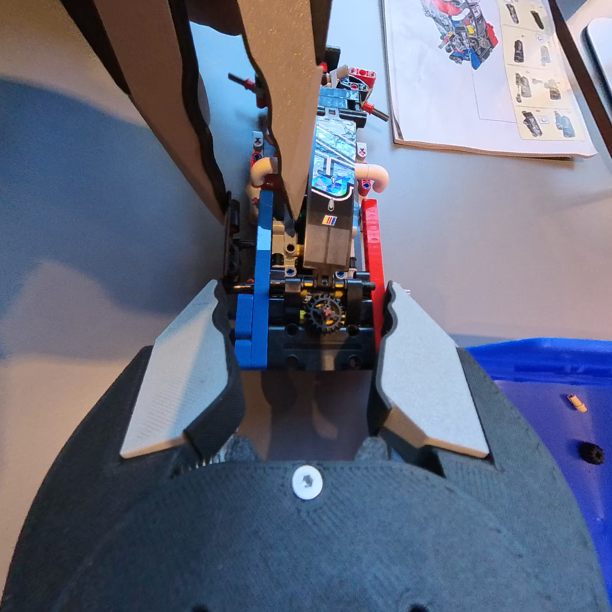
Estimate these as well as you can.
Input: If I'm looking through this camera, how far away is the bare grey tabletop at (x=99, y=231)? Answer in centimetres.
Output: 17.8
Input: Taking depth into account, what's the distance between the white paper instruction booklet at (x=480, y=83) and the spot at pixel (x=261, y=211)? Answer in centimetres.
Output: 27.6
Input: What is the depth value of the white paper instruction booklet at (x=480, y=83)? Answer in centimetres.
Output: 25.0
